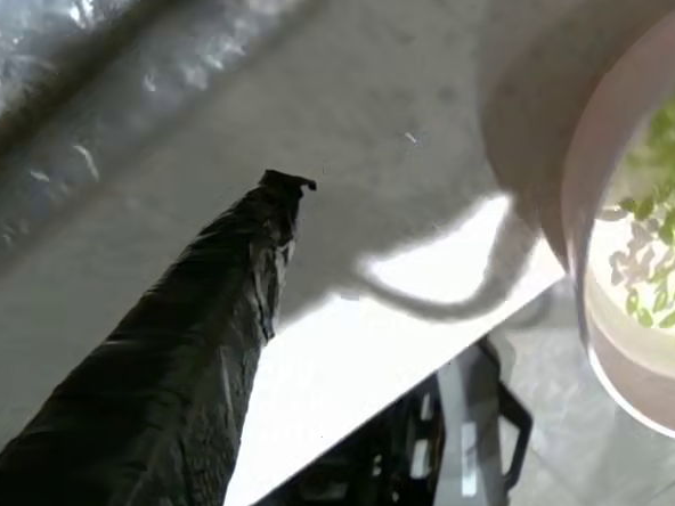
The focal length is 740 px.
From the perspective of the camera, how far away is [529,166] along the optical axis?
0.200 m

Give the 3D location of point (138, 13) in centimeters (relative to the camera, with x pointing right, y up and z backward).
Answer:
(-4.4, 5.4, -18.0)

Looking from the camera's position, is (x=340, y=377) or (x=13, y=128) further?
(x=340, y=377)

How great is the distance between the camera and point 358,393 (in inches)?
9.09

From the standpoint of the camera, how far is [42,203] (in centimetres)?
19.3

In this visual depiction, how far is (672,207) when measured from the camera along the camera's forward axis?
188mm

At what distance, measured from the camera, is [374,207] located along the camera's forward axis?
202 mm

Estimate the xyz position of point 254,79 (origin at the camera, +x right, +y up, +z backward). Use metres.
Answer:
(-0.019, 0.041, -0.183)

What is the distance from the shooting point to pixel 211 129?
0.187 m

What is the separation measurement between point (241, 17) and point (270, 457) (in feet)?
0.439

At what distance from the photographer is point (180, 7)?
177mm

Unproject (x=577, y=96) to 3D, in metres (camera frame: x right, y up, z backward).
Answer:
(0.064, 0.042, -0.192)

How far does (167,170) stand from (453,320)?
0.300ft

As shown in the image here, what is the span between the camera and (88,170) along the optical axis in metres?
0.189

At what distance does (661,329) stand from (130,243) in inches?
5.70

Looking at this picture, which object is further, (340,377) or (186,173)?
(340,377)

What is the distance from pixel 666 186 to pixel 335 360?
0.107m

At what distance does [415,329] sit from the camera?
222 millimetres

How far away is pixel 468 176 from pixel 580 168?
0.032m

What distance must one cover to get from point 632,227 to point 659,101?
0.132 ft
